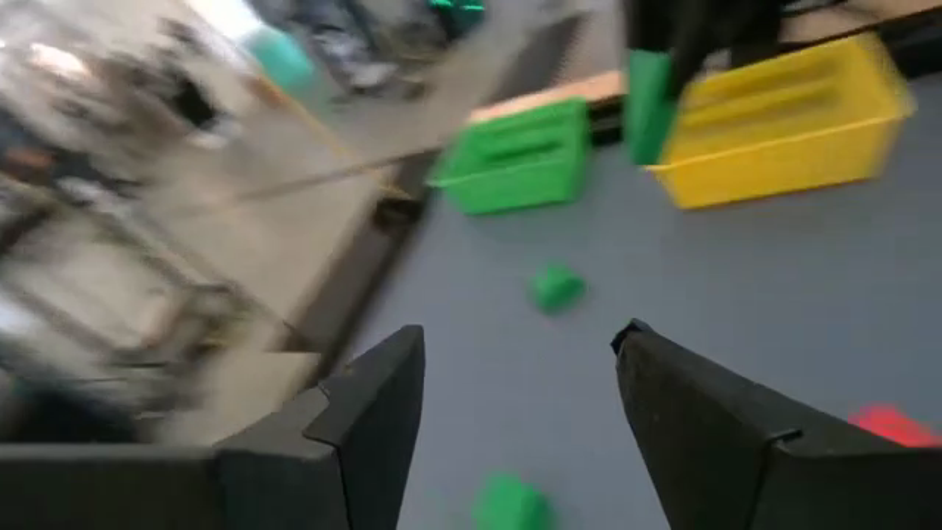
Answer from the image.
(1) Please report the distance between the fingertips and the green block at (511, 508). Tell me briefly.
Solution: Something like 179 mm.
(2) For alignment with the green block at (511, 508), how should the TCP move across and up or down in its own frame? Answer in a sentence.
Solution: It's 9 mm right and 150 mm down in the gripper's frame.
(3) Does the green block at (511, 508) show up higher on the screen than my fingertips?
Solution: No.
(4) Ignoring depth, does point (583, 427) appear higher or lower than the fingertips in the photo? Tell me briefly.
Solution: In the photo, point (583, 427) appears lower than the fingertips.
